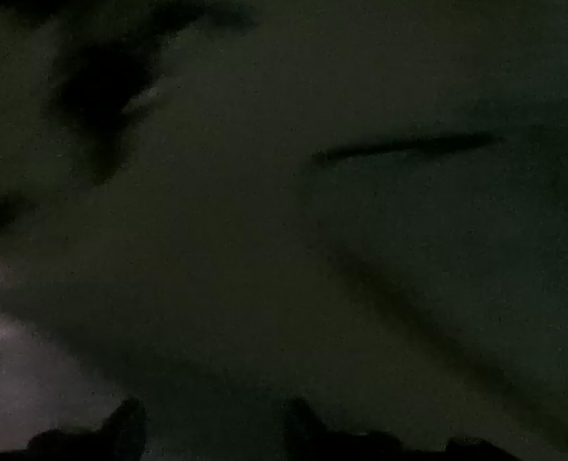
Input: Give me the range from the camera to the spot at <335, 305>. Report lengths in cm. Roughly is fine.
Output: 25 centimeters, roughly.
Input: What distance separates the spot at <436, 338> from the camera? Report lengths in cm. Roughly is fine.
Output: Depth: 23 centimeters.
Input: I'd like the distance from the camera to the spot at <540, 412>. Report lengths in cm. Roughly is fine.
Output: I'd say 20 centimeters.
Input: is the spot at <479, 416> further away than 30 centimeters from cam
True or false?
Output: false
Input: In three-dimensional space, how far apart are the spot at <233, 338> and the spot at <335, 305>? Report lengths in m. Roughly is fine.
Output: They're about 0.06 meters apart.
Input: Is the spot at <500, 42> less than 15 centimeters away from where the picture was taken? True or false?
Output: false
